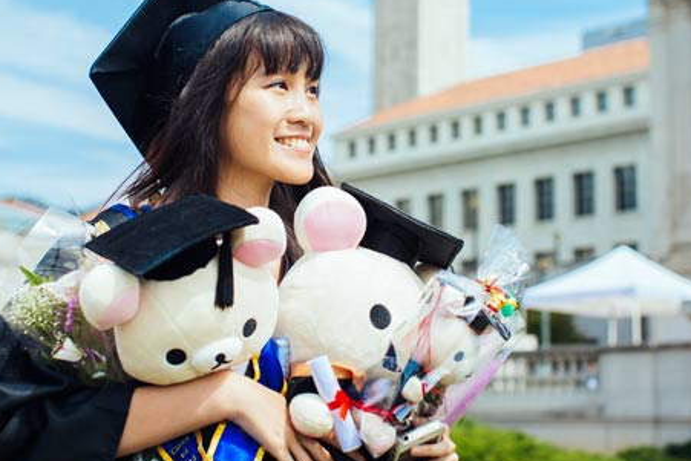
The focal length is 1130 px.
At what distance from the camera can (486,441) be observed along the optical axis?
1269cm

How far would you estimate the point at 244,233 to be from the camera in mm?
2531

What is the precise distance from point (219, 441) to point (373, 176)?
7432 centimetres

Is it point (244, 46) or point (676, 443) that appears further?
point (676, 443)

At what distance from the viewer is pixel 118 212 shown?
9.72ft

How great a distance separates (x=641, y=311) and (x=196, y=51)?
20062mm

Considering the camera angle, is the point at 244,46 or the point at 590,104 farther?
the point at 590,104

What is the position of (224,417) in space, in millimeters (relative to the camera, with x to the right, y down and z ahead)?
(-273, 421, 2557)

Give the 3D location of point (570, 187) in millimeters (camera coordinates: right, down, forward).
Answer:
(12976, -2475, 65119)

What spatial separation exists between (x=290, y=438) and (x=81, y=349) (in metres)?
0.51

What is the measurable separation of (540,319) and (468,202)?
1051 inches

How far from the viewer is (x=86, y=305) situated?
7.81ft

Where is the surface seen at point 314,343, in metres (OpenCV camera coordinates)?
(-0.07, 0.27, 2.70)

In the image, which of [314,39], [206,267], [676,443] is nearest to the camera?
[206,267]

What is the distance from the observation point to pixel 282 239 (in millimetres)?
2563

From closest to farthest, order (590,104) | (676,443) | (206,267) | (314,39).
(206,267) < (314,39) < (676,443) < (590,104)

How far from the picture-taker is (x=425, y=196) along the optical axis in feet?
240

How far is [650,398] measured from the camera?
716 inches

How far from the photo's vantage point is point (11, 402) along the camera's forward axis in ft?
8.35

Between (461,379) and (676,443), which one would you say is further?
(676,443)

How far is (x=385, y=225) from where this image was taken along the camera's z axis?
9.85 ft

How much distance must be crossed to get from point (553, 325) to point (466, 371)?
43.6 meters

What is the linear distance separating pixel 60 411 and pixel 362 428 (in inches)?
26.9
